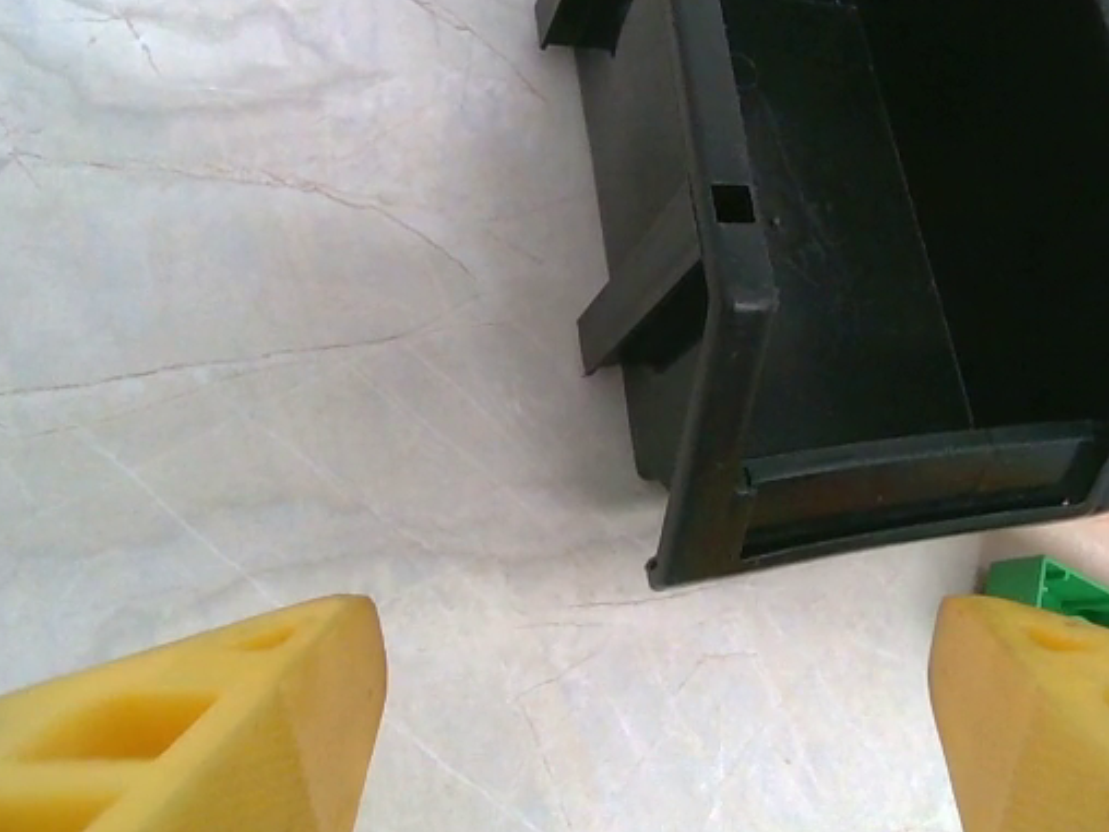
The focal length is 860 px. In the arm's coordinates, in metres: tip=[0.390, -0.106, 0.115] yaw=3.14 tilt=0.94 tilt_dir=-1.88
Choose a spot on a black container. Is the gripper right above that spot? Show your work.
Black container: at (917, 295)
Going straight down, the gripper lands at: (481, 677)
Gap right in the image ≈ 0.117 m
Gap up in the image ≈ 0.101 m
Image right, in the arm's axes = (cos(yaw), sin(yaw)) = (cos(3.14), sin(3.14)) = (-1.000, 0.002)
Image up, in the arm's axes = (-sin(yaw), cos(yaw)) = (-0.002, -1.000)
Move = gap right * image right + gap up * image up = 0.117 * (-1.000, 0.002) + 0.101 * (-0.002, -1.000) = (-0.117, -0.101) m
New position = tip + move = (0.390, -0.106) + (-0.117, -0.101) = (0.273, -0.207) m
Distance to move = sqrt((-0.117)^2 + (-0.101)^2) = 0.155 m
Lined up (within 0.02 m)? 0.155 >= 0.02, so no
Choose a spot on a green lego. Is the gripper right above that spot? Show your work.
Green lego: at (1040, 581)
Going straight down, the gripper lands at: (481, 677)
Gap right in the image ≈ 0.127 m
Gap up in the image ≈ 0.020 m
Image right, in the arm's axes = (cos(yaw), sin(yaw)) = (cos(3.14), sin(3.14)) = (-1.000, 0.002)
Image up, in the arm's axes = (-sin(yaw), cos(yaw)) = (-0.002, -1.000)
Move = gap right * image right + gap up * image up = 0.127 * (-1.000, 0.002) + 0.020 * (-0.002, -1.000) = (-0.127, -0.020) m
New position = tip + move = (0.390, -0.106) + (-0.127, -0.020) = (0.263, -0.126) m
Distance to move = sqrt((-0.127)^2 + (-0.020)^2) = 0.129 m
Lined up (within 0.02 m)? 0.129 >= 0.02, so no
